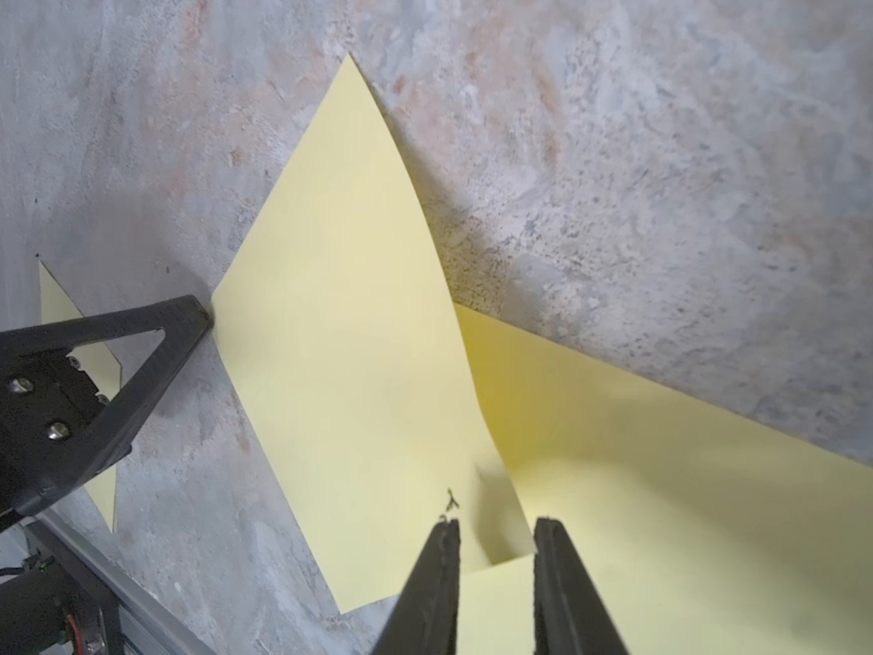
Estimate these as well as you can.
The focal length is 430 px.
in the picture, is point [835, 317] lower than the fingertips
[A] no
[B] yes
A
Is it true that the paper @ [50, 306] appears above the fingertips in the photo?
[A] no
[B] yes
B
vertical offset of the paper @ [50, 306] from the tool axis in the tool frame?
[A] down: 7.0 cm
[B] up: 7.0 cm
A
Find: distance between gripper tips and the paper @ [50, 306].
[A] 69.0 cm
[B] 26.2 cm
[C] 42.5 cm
C
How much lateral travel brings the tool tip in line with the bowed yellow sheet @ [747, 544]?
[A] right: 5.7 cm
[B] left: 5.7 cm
A
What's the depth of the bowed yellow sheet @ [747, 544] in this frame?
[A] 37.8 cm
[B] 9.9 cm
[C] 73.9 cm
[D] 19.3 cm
B
